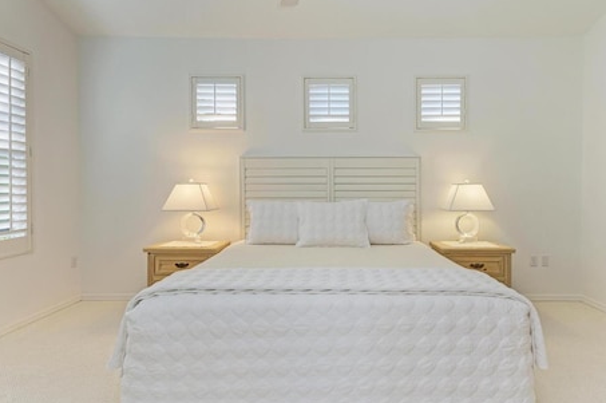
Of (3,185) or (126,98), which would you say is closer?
(3,185)

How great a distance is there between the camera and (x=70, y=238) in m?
4.67

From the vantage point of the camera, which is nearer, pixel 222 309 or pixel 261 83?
pixel 222 309

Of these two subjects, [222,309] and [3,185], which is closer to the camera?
[222,309]

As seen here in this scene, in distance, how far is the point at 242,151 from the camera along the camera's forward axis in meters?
4.66

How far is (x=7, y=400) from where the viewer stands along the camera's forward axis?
8.72ft

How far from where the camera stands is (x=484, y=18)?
4164 millimetres

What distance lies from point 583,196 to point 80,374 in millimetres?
4690

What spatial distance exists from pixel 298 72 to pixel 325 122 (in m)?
0.58

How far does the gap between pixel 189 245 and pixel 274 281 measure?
2.04 m

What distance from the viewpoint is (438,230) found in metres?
4.57

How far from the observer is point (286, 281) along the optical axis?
92.4 inches

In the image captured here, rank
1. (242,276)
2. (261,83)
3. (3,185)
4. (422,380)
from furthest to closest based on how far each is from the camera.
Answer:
(261,83) > (3,185) > (242,276) > (422,380)

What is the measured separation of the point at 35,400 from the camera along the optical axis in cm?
264

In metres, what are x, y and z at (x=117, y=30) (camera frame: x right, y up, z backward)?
(-1.86, 1.72, -4.57)

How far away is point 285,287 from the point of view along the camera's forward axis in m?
2.27

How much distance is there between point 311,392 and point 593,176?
12.4 feet

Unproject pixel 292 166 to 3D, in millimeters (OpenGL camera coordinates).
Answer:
(-104, 360, -4603)

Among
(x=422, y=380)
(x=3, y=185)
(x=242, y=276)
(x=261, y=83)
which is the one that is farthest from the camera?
(x=261, y=83)

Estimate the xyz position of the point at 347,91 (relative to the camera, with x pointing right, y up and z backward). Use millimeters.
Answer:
(463, 1141, -4602)

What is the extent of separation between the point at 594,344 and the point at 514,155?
77.5 inches

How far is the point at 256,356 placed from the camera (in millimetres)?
2125

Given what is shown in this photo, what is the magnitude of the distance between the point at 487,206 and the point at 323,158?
1677 mm
